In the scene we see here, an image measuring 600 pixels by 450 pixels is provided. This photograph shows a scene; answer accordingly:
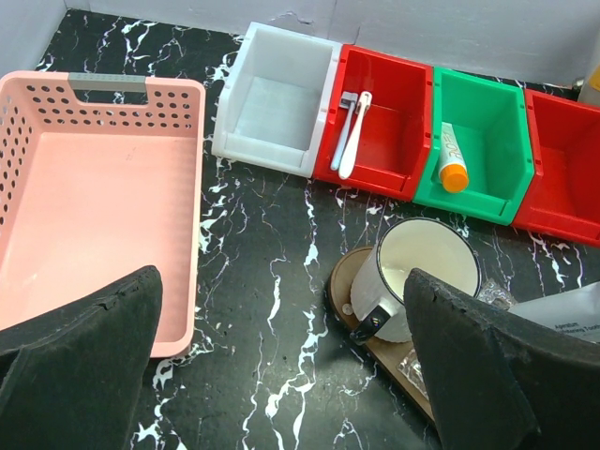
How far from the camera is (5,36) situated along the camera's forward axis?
1.556 feet

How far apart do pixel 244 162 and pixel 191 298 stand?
0.199 meters

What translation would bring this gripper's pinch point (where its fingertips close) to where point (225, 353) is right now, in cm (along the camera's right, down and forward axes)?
(-6.6, 10.6, 24.0)

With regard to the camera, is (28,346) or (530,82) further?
(530,82)

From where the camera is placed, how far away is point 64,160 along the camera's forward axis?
0.460 m

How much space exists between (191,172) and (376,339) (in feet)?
0.922

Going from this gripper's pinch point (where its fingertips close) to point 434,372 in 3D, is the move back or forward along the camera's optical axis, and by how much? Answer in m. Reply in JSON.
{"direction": "back", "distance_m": 0.031}

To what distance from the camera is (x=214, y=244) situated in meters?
0.443

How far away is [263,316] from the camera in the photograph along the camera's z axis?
41.2 centimetres

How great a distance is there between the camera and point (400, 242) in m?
0.342

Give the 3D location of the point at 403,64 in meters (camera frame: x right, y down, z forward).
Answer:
(0.131, -0.204, 0.518)

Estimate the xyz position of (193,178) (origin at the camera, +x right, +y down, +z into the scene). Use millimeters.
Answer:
(-126, -55, 476)

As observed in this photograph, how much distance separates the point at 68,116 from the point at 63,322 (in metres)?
0.451

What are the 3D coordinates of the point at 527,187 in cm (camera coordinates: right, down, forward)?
(25.7, -4.2, 46.3)

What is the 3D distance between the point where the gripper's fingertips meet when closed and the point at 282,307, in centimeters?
27.9

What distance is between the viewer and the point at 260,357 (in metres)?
0.392

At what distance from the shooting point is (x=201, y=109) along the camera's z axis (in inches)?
16.63

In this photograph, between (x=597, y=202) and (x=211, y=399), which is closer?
(x=211, y=399)

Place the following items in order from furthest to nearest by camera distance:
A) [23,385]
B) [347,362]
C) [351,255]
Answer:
[351,255], [347,362], [23,385]

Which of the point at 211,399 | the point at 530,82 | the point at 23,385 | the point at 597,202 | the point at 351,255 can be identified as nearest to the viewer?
the point at 23,385

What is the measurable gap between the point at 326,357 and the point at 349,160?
0.213 m

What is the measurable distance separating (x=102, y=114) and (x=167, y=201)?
0.415 feet

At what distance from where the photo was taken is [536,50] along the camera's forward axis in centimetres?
63.9

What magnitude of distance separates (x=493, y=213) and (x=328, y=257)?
0.201 meters

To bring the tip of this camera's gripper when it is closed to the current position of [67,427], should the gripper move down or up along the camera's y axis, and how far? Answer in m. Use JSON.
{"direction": "down", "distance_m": 0.024}

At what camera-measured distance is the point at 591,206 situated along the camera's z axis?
51.5 cm

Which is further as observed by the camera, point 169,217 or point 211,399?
point 169,217
